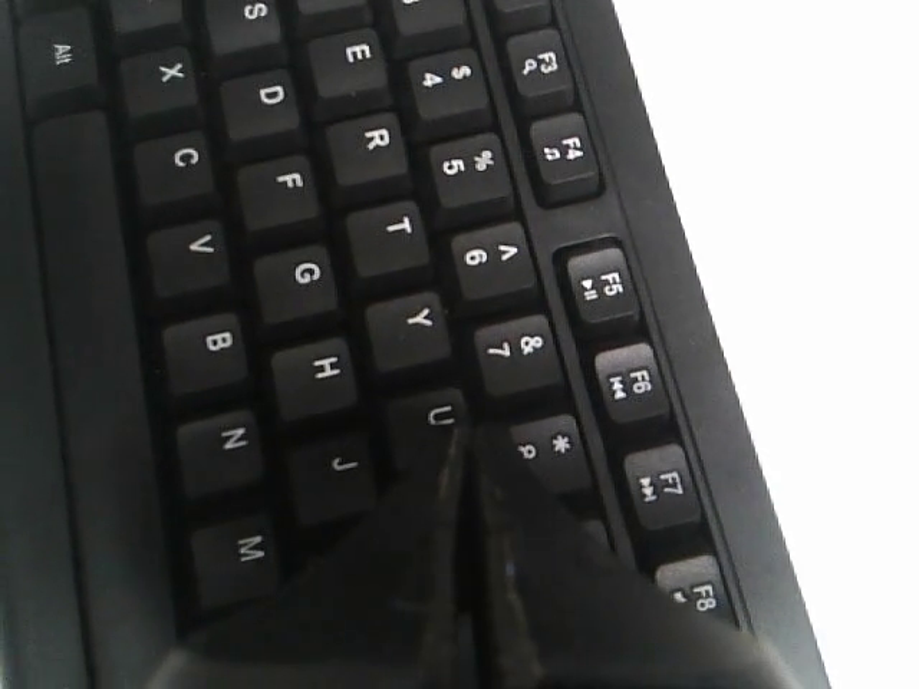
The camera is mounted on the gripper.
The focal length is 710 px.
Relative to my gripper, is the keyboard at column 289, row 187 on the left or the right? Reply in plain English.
In the photo, the keyboard at column 289, row 187 is found to the left of the gripper.
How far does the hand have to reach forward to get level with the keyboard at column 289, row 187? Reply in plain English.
The forward distance from the fingertips along the gripper's pointing direction to the keyboard at column 289, row 187 is 0.039 m.
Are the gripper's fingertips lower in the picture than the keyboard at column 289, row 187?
Yes.
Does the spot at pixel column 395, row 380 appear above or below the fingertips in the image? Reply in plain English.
In the image, the spot at pixel column 395, row 380 is above the fingertips.
